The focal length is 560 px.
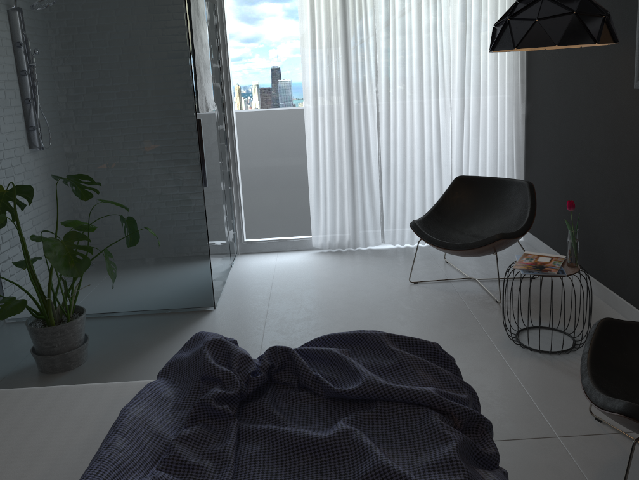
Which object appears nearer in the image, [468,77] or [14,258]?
[14,258]

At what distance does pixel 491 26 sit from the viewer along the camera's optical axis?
14.5 feet

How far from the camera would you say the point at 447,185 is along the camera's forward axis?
4.77 meters

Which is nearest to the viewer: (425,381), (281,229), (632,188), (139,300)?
(425,381)

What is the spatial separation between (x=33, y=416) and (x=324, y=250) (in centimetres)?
320

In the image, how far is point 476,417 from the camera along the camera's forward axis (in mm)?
1608

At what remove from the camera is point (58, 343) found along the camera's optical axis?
306 cm

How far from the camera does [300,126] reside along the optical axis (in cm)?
472

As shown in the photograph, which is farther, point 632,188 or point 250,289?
point 250,289

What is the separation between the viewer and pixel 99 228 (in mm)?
3652

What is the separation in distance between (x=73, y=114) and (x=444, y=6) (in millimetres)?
2907

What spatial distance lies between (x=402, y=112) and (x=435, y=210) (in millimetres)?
920

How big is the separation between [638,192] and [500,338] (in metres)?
1.11

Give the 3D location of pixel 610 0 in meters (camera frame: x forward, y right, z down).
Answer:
(3.16, 1.71, -1.40)

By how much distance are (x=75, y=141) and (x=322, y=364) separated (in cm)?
247

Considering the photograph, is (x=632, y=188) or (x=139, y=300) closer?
(x=632, y=188)

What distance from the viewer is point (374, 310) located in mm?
3669

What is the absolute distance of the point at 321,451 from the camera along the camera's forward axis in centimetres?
150

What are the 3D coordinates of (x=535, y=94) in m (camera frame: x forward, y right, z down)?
(4.37, 1.72, -1.16)

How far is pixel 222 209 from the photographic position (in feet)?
14.1

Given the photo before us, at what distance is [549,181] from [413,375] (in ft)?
9.95

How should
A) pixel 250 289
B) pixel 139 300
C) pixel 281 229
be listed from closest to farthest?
pixel 139 300
pixel 250 289
pixel 281 229

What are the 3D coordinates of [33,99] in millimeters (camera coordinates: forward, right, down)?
(3409, -1773, -868)
